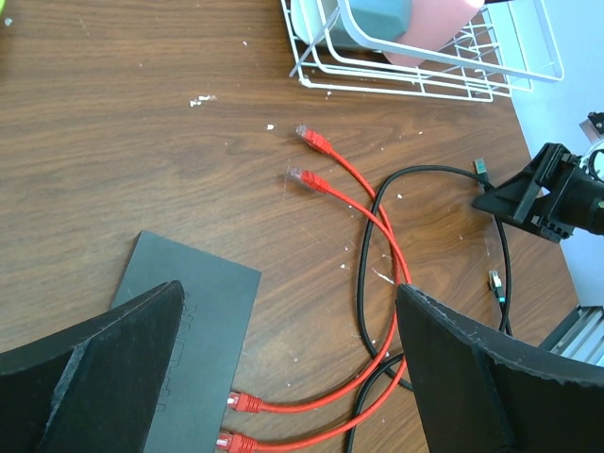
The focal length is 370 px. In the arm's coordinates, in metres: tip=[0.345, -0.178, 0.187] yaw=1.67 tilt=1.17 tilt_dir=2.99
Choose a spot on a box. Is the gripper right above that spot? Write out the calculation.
Box: pixel (209, 307)
Where the gripper would land: (192, 305)
Gap right in the image ~ 0.013 m
Gap up in the image ~ 0.000 m
Image right, in the arm's axes = (cos(yaw), sin(yaw)) = (cos(1.67), sin(1.67)) = (-0.099, 0.995)
Image up, in the arm's axes = (-sin(yaw), cos(yaw)) = (-0.995, -0.099)
Move = gap right * image right + gap up * image up = 0.013 * (-0.099, 0.995) + 0.000 * (-0.995, -0.099) = (-0.001, 0.013) m
Goal = tip + move = (0.345, -0.178) + (-0.001, 0.013) = (0.344, -0.165) m
Length of the move = sqrt((-0.001)**2 + 0.013**2) = 0.013 m
Lined up (within 0.02 m)? 0.013 < 0.02, so yes
